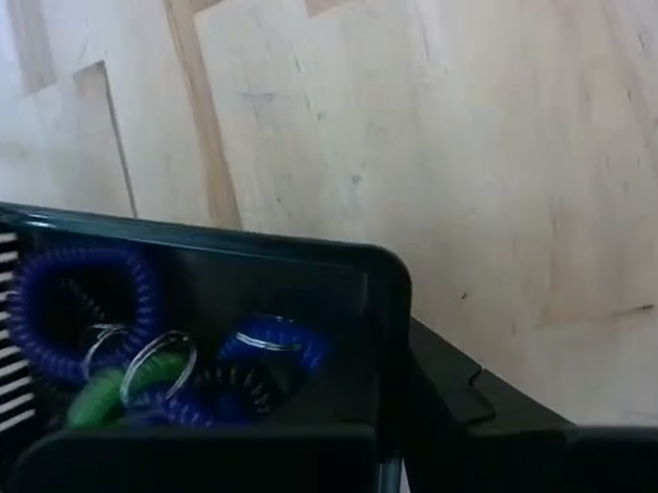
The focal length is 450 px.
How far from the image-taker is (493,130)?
0.460ft

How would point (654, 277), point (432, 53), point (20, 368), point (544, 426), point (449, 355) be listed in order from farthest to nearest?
point (20, 368) → point (432, 53) → point (654, 277) → point (449, 355) → point (544, 426)

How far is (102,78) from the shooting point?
7.34 inches

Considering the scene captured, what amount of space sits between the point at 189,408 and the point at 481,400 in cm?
10.3

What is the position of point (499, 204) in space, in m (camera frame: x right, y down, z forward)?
(0.053, -0.013, 0.139)

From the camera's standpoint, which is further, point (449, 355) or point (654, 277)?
point (654, 277)

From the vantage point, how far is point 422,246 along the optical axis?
5.77 inches

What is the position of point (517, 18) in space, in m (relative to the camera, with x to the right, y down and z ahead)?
(0.059, -0.071, 0.138)

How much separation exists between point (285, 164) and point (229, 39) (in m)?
0.053

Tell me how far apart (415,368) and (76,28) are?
0.654 ft

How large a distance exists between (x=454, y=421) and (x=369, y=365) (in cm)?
1.9

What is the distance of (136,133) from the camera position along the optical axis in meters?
0.181

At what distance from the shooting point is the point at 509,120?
0.139 metres

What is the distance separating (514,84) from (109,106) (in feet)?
0.504

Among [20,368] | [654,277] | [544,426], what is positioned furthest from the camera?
[20,368]

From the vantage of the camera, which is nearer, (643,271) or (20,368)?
(643,271)

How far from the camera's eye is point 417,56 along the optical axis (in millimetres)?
148

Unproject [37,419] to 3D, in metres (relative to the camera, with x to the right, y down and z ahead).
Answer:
(-0.118, 0.070, 0.185)

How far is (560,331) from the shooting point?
13.4 centimetres

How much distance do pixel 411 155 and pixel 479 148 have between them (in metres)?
0.022

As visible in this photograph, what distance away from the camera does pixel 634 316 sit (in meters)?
0.127

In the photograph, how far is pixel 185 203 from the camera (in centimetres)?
17.4

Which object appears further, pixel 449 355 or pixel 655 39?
pixel 655 39
